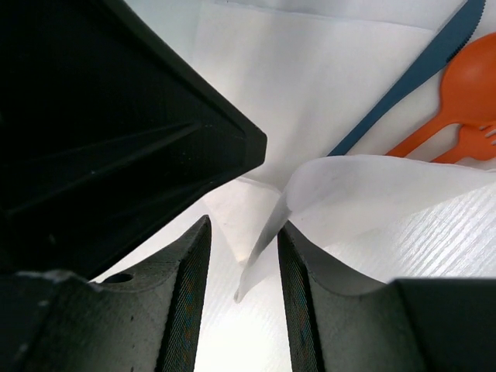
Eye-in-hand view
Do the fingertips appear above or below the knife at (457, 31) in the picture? Below.
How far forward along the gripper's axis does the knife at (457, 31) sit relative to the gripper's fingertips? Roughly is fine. 8 cm.
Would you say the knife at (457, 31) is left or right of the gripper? Right.
